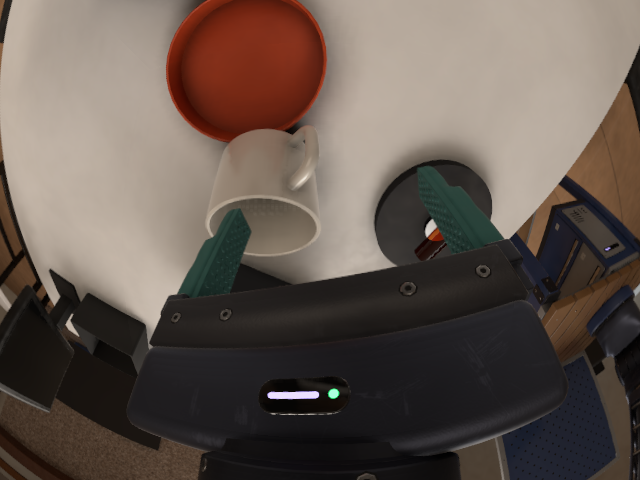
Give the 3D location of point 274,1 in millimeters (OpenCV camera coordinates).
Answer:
(-46, -243, 172)

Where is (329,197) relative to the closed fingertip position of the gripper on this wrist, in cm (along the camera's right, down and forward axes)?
(0.7, -3.1, 17.3)

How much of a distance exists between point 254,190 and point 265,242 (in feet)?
0.347

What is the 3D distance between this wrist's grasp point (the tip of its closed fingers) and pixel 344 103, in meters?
0.161

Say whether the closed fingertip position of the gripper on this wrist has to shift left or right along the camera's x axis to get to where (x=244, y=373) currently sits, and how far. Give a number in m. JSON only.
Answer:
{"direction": "left", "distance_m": 0.022}

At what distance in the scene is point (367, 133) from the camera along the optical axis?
269 millimetres

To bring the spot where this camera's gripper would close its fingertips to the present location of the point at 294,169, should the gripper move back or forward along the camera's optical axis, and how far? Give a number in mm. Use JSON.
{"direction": "forward", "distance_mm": 64}

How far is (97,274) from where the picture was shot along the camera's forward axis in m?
0.449

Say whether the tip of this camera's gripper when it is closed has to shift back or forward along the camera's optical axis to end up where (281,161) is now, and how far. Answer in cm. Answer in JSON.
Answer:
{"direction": "forward", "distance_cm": 6.0}

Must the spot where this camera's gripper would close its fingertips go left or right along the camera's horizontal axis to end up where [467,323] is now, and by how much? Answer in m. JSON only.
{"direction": "right", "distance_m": 0.026}

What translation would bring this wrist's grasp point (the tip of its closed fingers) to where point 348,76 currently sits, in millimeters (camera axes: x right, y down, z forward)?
(25, -150, 78)

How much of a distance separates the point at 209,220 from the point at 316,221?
9.6 cm

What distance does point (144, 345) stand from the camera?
0.597m

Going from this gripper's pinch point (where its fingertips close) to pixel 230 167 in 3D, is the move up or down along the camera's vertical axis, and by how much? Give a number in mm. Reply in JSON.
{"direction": "up", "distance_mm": 40}

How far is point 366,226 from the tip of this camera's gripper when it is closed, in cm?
20.9

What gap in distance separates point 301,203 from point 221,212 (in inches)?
4.14

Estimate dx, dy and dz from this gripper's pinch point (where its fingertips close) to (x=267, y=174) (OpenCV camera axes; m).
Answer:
(-0.048, -0.029, 0.047)

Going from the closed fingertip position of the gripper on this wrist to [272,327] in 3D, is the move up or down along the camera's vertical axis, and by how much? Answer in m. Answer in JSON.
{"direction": "down", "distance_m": 0.046}

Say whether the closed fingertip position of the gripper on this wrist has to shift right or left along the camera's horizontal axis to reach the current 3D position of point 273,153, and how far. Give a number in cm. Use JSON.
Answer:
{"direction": "left", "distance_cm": 4.6}

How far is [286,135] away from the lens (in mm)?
232
